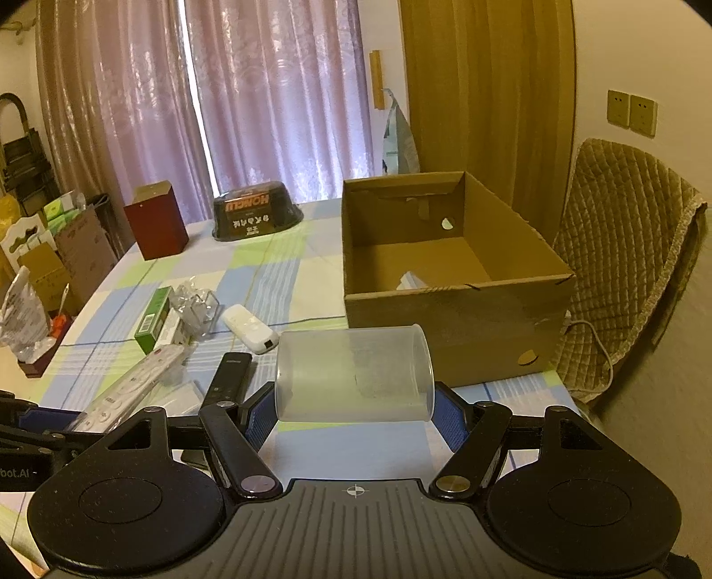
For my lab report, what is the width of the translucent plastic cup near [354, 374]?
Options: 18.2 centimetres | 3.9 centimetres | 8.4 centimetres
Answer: 3.9 centimetres
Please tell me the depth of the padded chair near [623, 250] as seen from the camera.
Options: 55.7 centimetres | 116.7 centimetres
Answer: 55.7 centimetres
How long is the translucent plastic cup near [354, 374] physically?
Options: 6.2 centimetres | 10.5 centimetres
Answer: 6.2 centimetres
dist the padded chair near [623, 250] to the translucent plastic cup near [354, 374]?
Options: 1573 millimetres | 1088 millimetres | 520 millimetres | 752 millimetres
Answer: 752 millimetres
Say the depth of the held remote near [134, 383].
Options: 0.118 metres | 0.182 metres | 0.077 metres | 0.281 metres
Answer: 0.182 metres
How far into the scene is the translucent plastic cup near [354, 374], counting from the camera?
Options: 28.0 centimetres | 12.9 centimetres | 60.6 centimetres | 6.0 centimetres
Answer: 12.9 centimetres
